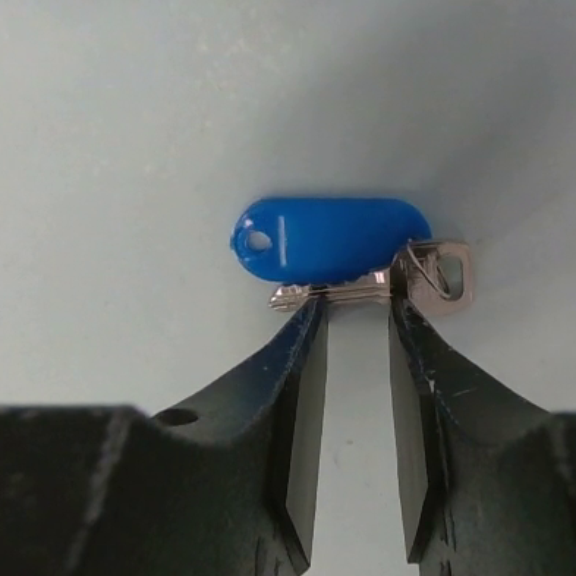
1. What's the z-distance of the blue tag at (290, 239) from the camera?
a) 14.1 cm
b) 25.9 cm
a
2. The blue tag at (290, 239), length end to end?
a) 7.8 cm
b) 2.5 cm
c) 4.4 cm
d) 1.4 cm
c
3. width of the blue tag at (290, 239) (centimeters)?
2.2 cm
